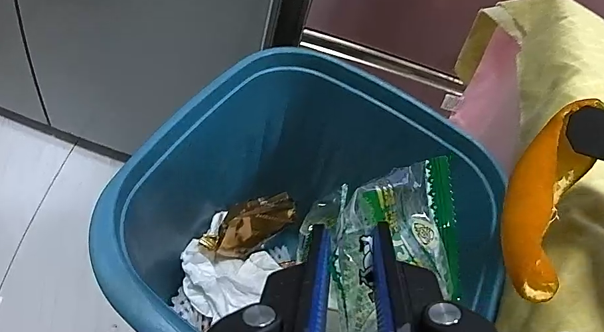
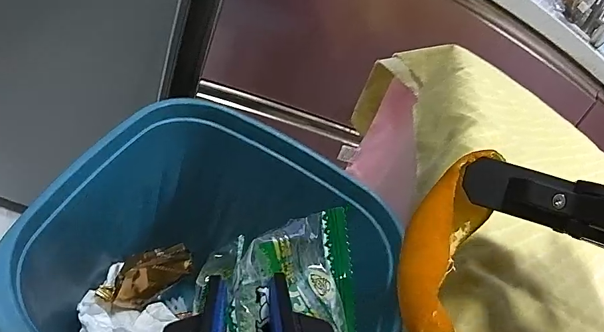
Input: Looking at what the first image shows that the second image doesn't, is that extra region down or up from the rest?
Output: Down
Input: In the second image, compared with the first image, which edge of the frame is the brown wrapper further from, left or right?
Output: Right
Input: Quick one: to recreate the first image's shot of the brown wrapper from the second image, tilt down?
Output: Yes
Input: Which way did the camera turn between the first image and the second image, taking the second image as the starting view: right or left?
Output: Left
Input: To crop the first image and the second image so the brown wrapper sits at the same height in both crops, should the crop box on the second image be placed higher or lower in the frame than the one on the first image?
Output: Lower
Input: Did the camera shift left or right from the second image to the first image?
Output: Left
